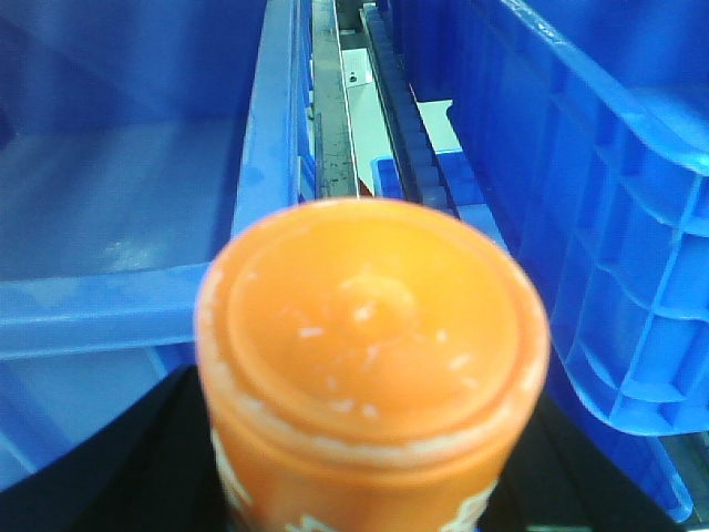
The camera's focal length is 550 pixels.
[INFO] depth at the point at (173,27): 0.522m
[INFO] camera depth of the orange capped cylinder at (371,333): 0.074m
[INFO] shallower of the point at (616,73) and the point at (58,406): the point at (58,406)
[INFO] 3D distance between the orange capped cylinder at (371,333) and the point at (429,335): 0.008m
